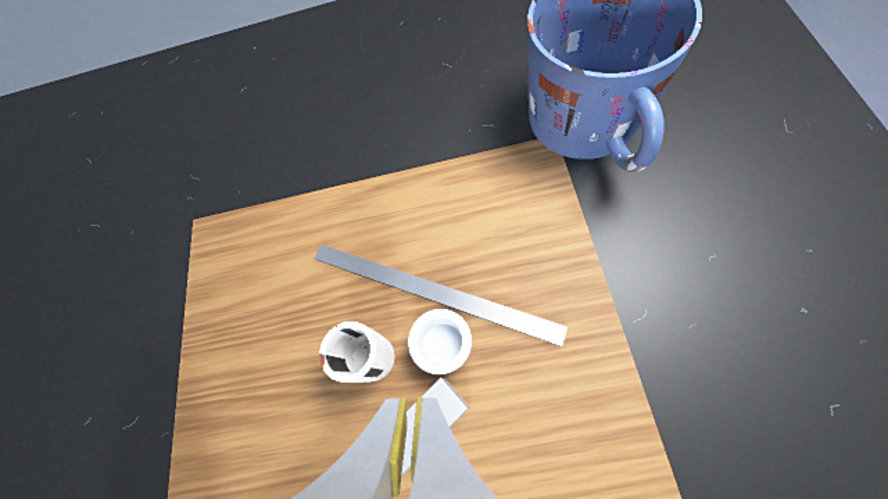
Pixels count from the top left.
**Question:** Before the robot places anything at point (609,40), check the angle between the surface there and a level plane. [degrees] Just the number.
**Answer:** 85

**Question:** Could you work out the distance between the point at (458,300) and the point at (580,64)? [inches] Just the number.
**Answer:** 7.7

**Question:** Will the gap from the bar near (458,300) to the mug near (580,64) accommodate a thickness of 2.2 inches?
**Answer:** Yep.

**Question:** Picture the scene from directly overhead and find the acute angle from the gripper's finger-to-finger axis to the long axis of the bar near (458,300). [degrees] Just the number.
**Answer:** 23

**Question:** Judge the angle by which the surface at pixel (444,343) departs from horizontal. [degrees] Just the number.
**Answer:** 0

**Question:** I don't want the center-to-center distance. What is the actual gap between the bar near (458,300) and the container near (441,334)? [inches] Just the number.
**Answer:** 0.2

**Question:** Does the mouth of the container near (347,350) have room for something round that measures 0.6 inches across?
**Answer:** Yep.

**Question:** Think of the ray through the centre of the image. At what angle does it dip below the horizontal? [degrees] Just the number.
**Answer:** 67

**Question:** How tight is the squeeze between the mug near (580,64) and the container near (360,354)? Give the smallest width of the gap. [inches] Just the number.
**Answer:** 6.5

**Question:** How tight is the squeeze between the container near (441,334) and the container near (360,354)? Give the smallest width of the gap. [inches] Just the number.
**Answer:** 0.5

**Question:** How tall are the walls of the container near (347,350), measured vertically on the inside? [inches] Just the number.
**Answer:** 1.4

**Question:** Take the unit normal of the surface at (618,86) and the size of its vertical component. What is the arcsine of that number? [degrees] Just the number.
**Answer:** 2

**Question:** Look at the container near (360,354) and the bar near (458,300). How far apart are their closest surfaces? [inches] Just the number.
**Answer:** 1.2

